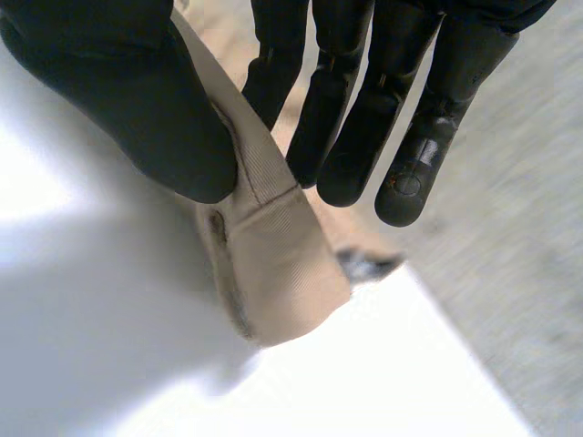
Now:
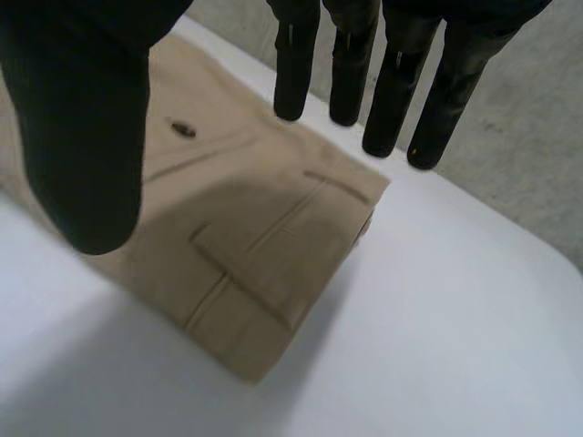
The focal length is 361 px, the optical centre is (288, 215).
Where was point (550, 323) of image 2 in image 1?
out of view
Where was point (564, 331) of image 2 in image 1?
out of view
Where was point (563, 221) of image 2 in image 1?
out of view
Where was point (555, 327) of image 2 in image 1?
out of view
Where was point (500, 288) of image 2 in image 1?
out of view
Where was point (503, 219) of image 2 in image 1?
out of view
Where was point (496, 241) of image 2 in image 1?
out of view
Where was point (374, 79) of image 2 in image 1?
[440, 224]
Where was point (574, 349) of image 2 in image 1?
out of view
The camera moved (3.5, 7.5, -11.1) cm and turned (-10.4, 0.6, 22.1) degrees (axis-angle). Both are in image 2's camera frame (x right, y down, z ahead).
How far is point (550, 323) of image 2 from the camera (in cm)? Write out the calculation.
In image 1: out of view, so can't triangulate
Depth by eye ≈ 40.1 cm
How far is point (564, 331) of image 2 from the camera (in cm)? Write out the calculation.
In image 1: out of view, so can't triangulate
Depth by eye ≈ 40.3 cm
